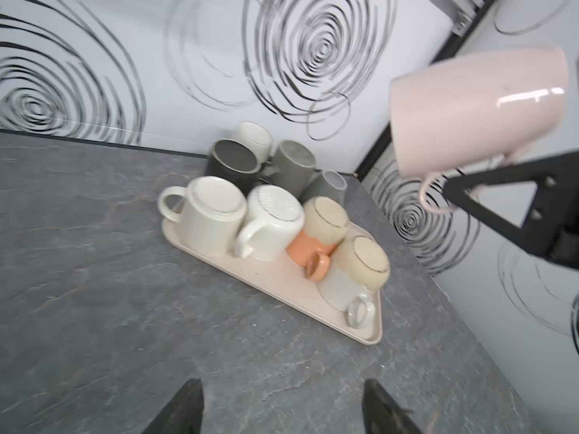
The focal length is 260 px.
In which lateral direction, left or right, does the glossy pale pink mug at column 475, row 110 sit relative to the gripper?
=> right
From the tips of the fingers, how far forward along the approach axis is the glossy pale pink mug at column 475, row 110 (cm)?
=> 14.0
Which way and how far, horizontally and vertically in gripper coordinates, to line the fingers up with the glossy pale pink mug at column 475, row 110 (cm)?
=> right: 13.7, then up: 8.1
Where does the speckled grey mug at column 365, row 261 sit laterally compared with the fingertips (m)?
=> right: 0.125
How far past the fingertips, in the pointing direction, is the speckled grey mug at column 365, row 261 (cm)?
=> 27.2
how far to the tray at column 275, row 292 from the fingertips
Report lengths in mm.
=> 313
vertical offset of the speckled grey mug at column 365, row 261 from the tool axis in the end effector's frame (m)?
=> down: 0.113
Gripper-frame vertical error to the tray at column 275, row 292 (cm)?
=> down: 16.1
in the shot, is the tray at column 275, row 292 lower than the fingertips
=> no
